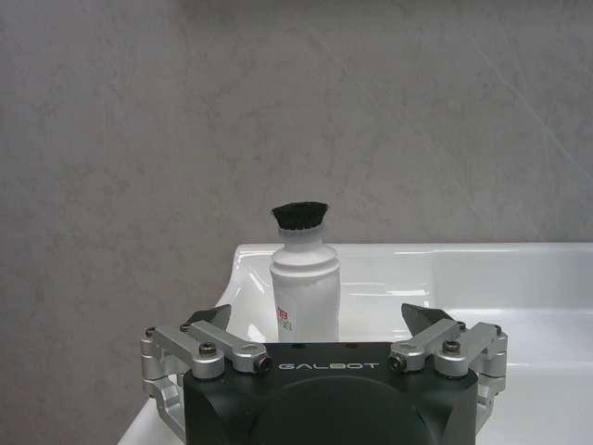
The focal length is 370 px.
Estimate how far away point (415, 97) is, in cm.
37.7
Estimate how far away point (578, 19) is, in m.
0.352
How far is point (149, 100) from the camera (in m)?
0.397
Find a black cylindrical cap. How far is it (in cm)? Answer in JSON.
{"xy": [303, 215], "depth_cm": 19.5}
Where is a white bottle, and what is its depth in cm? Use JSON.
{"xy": [306, 266], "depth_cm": 19.3}
